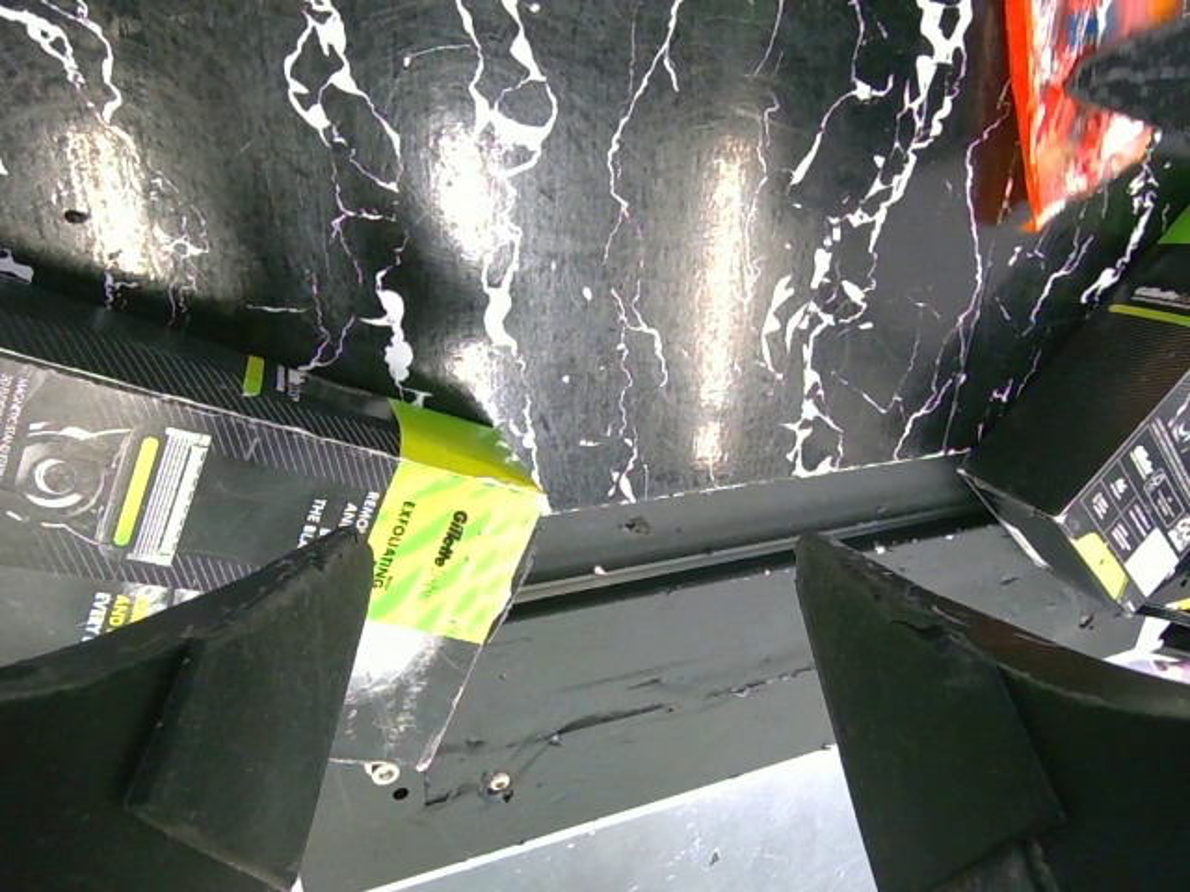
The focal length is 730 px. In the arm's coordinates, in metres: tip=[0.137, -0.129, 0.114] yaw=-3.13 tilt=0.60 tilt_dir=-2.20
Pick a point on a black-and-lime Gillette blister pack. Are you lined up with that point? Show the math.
Black-and-lime Gillette blister pack: pixel (171, 463)
Spot straight below the gripper: (471, 394)
Gap right in the image ≈ -0.081 m
Gap up in the image ≈ 0.009 m, after correcting for the viewing angle (in raw pixels, the point is below the landing spot)
Image right, in the arm's axes = (cos(yaw), sin(yaw)) = (cos(-3.13), sin(-3.13)) = (-1.000, -0.012)
Image up, in the arm's axes = (-sin(yaw), cos(yaw)) = (0.012, -1.000)
Move = gap right × image right + gap up × image up = -0.081 × (-1.000, -0.012) + 0.009 × (0.012, -1.000) = (0.081, -0.008) m
New position = tip + move = (0.137, -0.129) + (0.081, -0.008) = (0.218, -0.137) m
Length of the move = √(0.081² + (-0.008)²) = 0.081 m
Lined up (within 0.02 m)? 0.081 ≥ 0.02, so no
